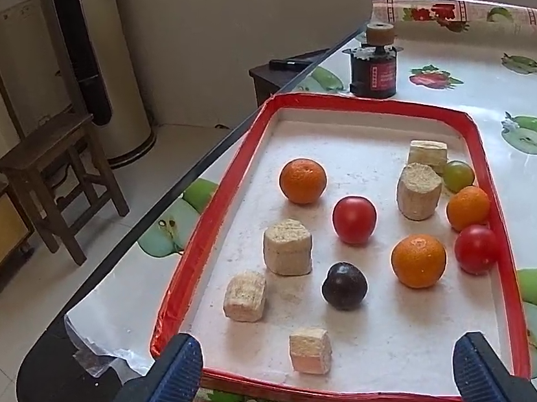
**If this image were projected onto a thin translucent screen, which side of the green fruit located at [460, 173] would the red tomato located at [352, 214] seem to be on, right or left, to someone standing behind the screen?**
Right.

**Sweeping the red tomato located at [352, 214] farther from the green fruit located at [460, 173]: fingers go on which side of the red tomato located at [352, 214], right or left, in the camera view?**
Right.

